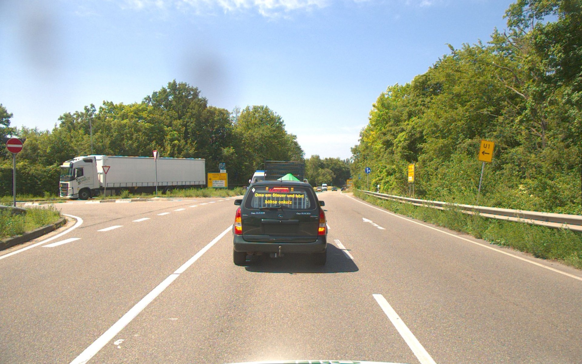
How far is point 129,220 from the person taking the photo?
16848mm

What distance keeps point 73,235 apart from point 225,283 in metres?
7.18

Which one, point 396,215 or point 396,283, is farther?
point 396,215

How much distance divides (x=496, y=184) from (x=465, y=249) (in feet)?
29.7

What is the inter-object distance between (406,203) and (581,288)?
15.8m

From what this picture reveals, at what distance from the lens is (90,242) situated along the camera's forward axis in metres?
11.3

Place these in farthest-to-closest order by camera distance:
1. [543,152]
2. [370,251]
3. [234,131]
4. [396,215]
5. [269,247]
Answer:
[234,131]
[396,215]
[543,152]
[370,251]
[269,247]

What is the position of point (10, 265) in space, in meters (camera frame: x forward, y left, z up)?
(8.32, 4.85, -1.40)

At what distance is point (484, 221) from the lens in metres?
13.8

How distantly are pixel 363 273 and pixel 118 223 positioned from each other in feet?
33.9

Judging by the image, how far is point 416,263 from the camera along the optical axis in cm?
902

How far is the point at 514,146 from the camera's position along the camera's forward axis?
73.8ft

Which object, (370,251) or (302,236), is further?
(370,251)

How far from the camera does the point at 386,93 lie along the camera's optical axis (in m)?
59.2

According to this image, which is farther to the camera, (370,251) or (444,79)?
(444,79)

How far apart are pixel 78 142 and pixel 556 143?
160ft

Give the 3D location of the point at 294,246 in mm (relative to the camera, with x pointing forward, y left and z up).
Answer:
(7848, 22, -1027)

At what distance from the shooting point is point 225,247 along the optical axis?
10.7m

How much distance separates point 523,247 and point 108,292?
28.9ft

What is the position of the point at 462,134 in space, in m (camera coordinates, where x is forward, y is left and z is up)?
(25.10, -8.54, 2.17)

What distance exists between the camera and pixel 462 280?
7505 millimetres

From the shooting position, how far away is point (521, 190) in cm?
1926

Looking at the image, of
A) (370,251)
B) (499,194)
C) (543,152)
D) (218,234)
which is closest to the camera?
(370,251)
